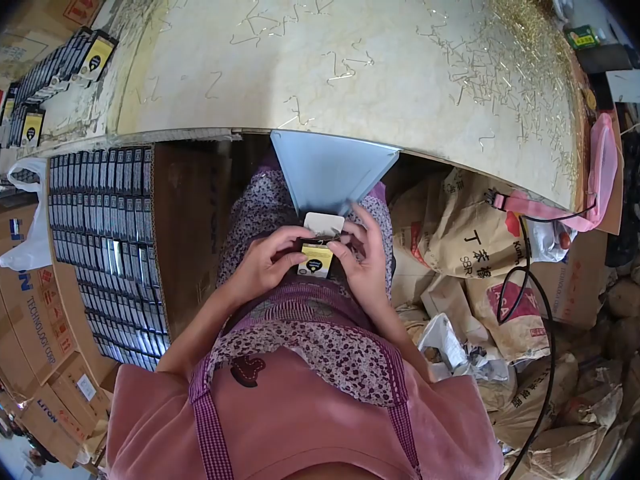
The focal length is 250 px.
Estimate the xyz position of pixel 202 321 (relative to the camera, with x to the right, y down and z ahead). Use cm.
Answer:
(-16.5, 11.5, 30.6)

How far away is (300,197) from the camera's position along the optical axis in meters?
0.335

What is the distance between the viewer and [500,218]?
46.2 centimetres

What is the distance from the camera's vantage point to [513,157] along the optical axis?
263mm

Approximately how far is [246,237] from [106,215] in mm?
259

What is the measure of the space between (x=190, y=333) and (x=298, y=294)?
0.560 ft

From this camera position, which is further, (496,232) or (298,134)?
(496,232)

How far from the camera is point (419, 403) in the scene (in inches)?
6.97

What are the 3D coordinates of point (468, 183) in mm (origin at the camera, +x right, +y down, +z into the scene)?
(385, -147, 539)

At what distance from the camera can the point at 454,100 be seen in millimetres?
243

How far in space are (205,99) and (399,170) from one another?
0.826 metres

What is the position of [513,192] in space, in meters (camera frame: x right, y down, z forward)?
(0.436, -0.109, 0.419)

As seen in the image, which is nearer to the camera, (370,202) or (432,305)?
(370,202)

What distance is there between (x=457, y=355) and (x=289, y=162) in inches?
33.23

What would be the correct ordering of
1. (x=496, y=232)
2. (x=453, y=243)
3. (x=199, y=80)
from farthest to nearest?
(x=453, y=243) > (x=496, y=232) > (x=199, y=80)

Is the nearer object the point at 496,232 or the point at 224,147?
the point at 496,232

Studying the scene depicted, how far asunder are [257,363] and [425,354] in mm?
868

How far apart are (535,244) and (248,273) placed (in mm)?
563

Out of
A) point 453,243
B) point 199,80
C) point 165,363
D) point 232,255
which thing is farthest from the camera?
point 453,243

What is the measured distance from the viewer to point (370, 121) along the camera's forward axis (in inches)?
9.74

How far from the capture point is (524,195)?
39.4cm

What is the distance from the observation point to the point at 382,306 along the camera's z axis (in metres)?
0.332

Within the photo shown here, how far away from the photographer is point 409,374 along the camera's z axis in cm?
21.8
